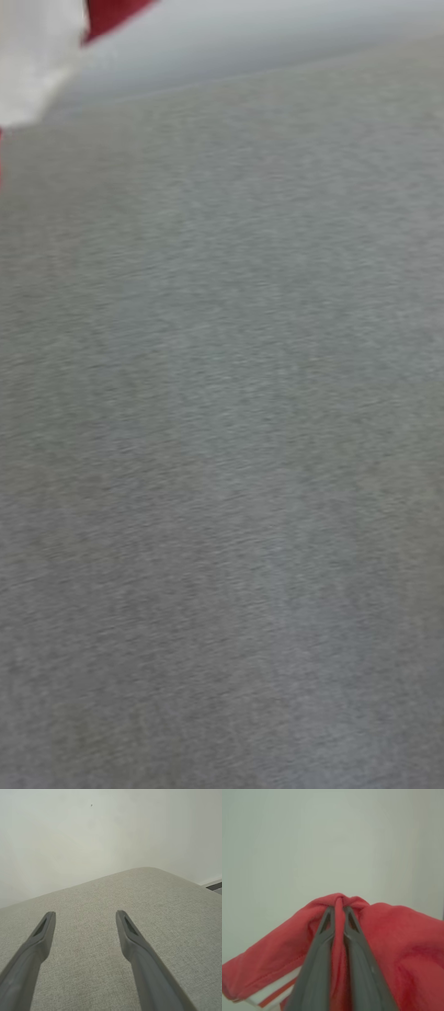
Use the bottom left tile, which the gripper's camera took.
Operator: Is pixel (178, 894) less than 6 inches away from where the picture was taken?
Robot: no
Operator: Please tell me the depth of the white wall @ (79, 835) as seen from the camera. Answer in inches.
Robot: 21.8 inches, roughly.
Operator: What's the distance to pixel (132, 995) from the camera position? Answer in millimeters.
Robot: Around 172 millimeters.
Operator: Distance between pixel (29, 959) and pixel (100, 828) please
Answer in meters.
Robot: roughly 0.587 meters
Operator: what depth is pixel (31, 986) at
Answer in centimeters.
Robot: It's 6.4 centimeters away.
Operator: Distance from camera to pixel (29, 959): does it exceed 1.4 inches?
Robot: yes
